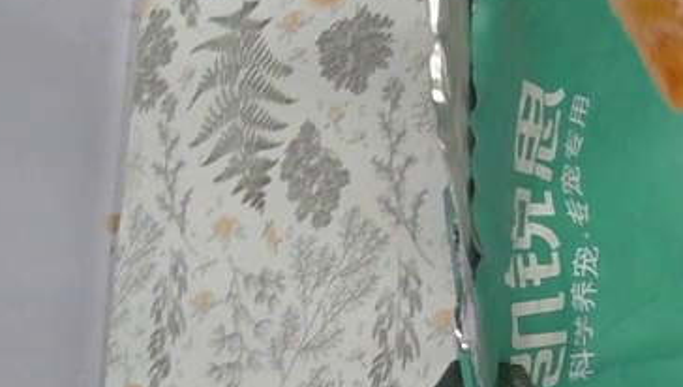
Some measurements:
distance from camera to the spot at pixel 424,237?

Roughly 20.6 in from the viewpoint.

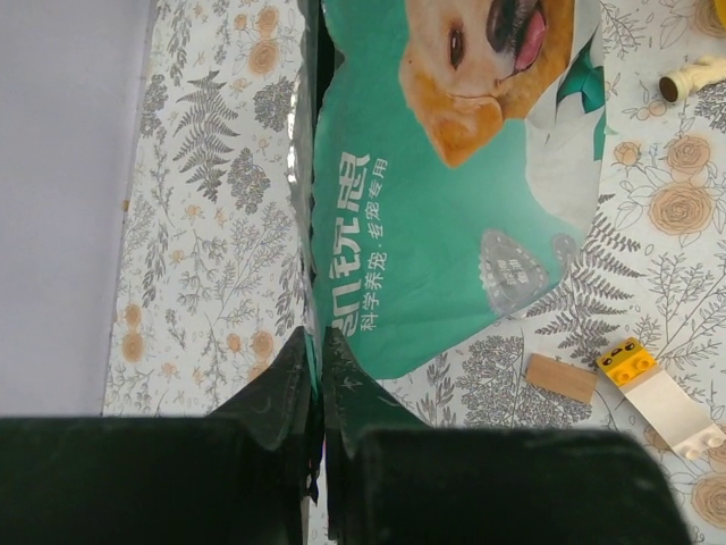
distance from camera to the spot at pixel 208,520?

Roughly 1.2 in from the viewpoint.

